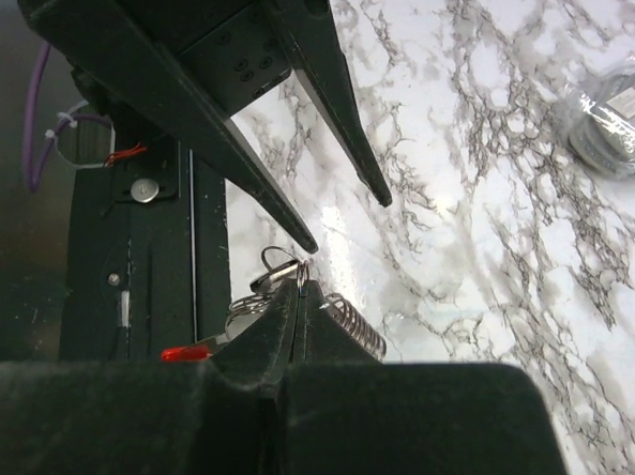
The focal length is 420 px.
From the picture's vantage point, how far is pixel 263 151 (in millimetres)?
488

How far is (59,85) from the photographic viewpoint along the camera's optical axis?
0.512m

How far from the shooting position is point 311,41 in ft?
0.452

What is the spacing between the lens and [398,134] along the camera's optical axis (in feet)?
1.655

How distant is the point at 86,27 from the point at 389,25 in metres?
0.543

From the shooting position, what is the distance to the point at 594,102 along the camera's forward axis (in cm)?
47.3

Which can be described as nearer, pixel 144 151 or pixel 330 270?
pixel 330 270

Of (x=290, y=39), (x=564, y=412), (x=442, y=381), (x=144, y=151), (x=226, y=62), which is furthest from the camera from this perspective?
(x=144, y=151)

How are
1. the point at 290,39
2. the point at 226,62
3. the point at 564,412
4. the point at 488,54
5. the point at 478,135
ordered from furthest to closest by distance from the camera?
the point at 488,54, the point at 478,135, the point at 564,412, the point at 226,62, the point at 290,39

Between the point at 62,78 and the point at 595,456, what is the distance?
2.317ft

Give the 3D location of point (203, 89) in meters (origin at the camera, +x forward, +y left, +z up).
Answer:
(0.158, 0.043, 0.056)

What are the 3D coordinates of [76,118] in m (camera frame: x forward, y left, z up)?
(0.492, 0.285, 0.141)

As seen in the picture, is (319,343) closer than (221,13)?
Yes

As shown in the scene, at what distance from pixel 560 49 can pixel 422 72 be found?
20.4cm

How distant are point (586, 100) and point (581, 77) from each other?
0.105 meters

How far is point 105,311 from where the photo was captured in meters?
0.407

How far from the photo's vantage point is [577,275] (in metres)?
0.443

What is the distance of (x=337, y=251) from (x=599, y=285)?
0.279 meters

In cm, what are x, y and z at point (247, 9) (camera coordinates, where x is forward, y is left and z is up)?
(14.9, 2.5, 8.2)

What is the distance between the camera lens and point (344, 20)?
0.575m

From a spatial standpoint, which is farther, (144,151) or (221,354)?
(144,151)

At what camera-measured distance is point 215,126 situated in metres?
0.144

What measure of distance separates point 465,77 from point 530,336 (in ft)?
1.093
